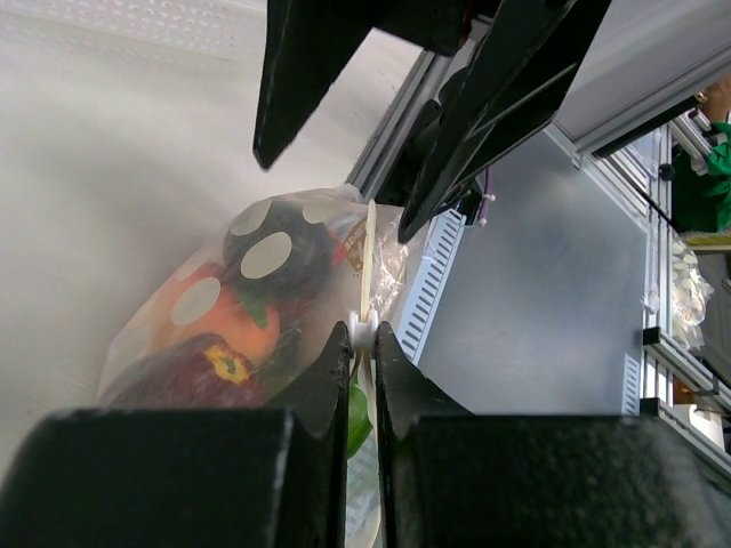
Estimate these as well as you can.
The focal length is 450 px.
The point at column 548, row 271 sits 62 centimetres from the camera.
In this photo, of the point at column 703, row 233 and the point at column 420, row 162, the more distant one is the point at column 703, row 233.
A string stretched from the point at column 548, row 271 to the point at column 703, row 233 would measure 101 centimetres.
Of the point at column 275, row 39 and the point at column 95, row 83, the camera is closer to the point at column 275, row 39.
